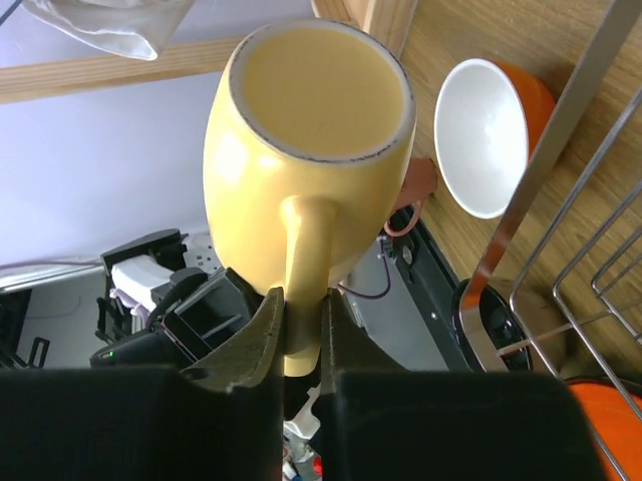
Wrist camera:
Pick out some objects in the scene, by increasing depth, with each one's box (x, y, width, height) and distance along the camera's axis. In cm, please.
1. metal dish rack: [459, 0, 183, 423], 13.4 cm
2. brown mug: [452, 278, 115, 95], 30.3 cm
3. orange bowl: [434, 59, 121, 159], 33.0 cm

